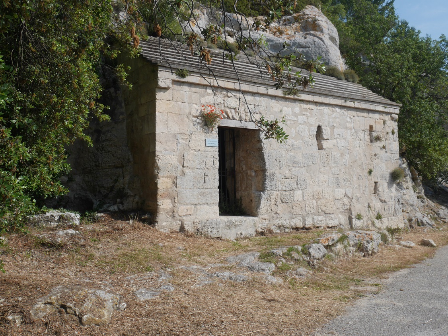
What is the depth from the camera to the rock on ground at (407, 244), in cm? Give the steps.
Edge pixels: (398, 242), (415, 245)
Real size across the line of sight ≈ 34.4 cm
Size in the image = sqrt((415 - 398)^2 + (245 - 242)^2) = 17 px
Focal length ≈ 420 px
Distance = focal length * real size / size in the image = 420 * 34.4 / 17 = 849.9 cm
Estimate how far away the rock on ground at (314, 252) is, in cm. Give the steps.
Edge pixels: (307, 251), (327, 251)
Real size across the line of sight ≈ 30.6 cm
Size in the image = 327 - 307 = 20 px
Distance = focal length * real size / size in the image = 420 * 30.6 / 20 = 642.6 cm
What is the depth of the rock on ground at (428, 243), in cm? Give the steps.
Edge pixels: (420, 242), (436, 244)
Real size across the line of sight ≈ 35.5 cm
Size in the image = sqrt((436 - 420)^2 + (244 - 242)^2) = 16 px
Distance = focal length * real size / size in the image = 420 * 35.5 / 16 = 931.9 cm
